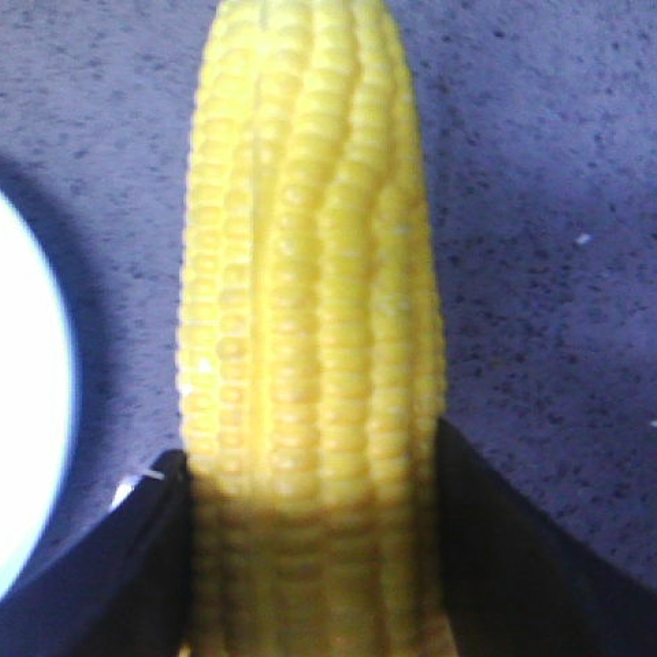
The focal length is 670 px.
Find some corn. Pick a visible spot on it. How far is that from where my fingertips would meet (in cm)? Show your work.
Where the fingertips would meet: pixel (322, 497), depth ≈ 11.7 cm
Corn: pixel (311, 334), depth ≈ 10.1 cm
Ahead = object depth - fingertip depth = 10.1 - 11.7 = -1.6 cm
Right of the fingertips ≈ -0.2 cm
Down from the fingertips ≈ -2.9 cm
Straight-line distance = √(ahead² + right² + down²) = √((-1.6)² + (-0.2)² + (-2.9)²) = 3.3 cm
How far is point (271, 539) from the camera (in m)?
0.10
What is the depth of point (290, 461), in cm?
9.7
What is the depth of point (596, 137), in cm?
19.9
